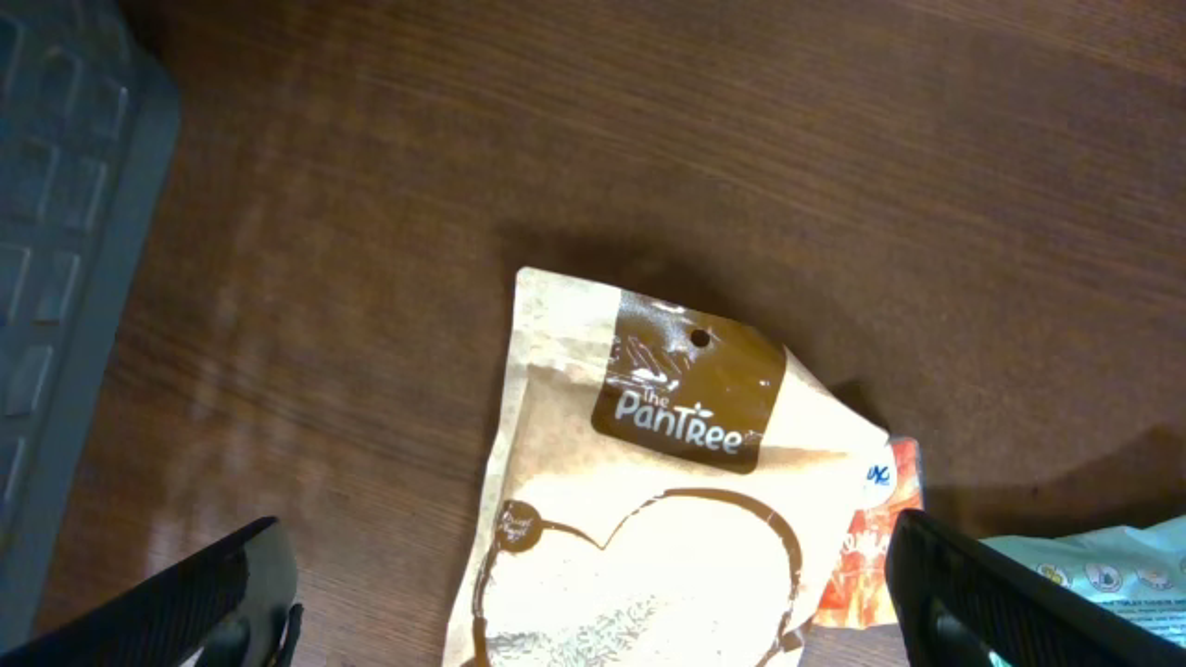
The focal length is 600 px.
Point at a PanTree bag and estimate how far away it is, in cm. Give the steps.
Location: (681, 454)
Endpoints: (488, 467), (844, 537)
Size in pixels = sqrt((844 - 488)**2 + (537 - 467)**2) = 363 px
Real size ~ 15.2 cm
Distance from the camera = focal length * real size / size in pixels = 600 * 15.2 / 363 = 25.1 cm
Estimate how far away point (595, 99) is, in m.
0.281
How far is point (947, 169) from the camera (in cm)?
27.5
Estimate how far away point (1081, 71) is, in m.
0.275
